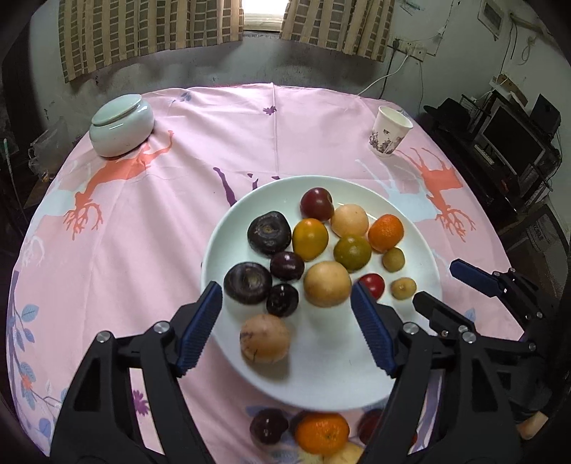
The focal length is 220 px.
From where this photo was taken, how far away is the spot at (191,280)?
206 mm
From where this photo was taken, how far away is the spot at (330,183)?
272 mm
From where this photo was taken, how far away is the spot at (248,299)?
183 mm
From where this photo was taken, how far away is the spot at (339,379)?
164 mm
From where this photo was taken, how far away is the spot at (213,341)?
178 mm
